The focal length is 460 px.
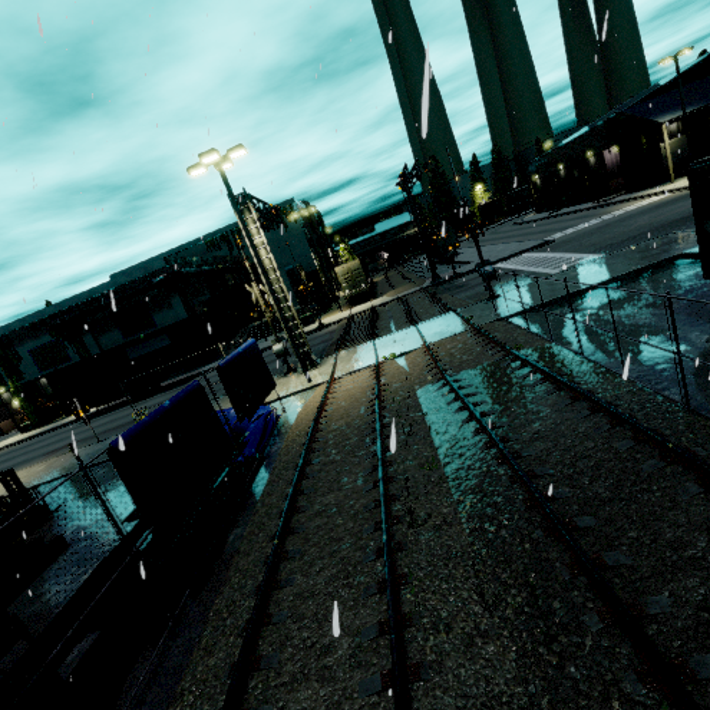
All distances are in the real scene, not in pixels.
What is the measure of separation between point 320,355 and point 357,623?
23.0 meters

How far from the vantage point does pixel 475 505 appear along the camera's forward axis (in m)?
7.52

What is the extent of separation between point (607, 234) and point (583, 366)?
2463cm

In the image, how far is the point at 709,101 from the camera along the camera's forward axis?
43346mm

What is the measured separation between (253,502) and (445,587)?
6321 millimetres

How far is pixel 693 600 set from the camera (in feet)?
14.8

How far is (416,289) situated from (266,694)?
37273mm

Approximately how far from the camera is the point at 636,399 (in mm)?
8889

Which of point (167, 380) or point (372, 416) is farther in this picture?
point (167, 380)

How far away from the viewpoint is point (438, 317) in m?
24.3

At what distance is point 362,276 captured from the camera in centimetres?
4592

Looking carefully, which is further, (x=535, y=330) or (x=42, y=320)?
(x=42, y=320)

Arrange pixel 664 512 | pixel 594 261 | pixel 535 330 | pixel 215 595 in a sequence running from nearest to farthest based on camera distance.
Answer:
1. pixel 664 512
2. pixel 215 595
3. pixel 535 330
4. pixel 594 261

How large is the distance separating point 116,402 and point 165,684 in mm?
42807

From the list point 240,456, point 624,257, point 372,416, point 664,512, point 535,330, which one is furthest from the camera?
point 624,257

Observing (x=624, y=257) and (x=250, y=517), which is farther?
(x=624, y=257)

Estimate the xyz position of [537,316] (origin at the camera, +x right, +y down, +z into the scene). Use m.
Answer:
(7.04, -1.44, 18.01)

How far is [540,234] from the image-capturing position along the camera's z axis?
158ft

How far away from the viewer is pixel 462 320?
21.4 m

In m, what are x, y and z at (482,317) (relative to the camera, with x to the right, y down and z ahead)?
(5.62, -1.58, 20.48)

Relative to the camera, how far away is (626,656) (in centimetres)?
419

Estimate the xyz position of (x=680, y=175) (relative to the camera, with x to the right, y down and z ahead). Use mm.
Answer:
(33890, -18450, 49937)

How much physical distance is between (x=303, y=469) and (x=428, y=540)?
192 inches
